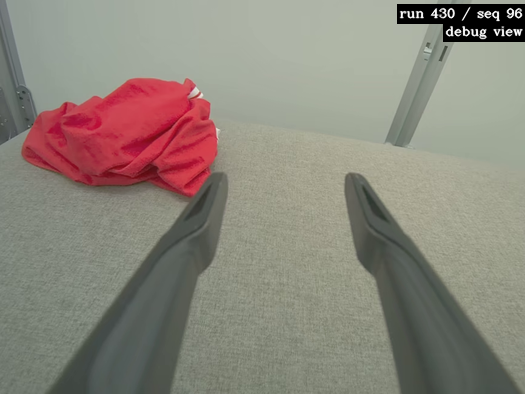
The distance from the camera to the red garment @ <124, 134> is 26.4cm.
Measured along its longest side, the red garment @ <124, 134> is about 20.1cm.
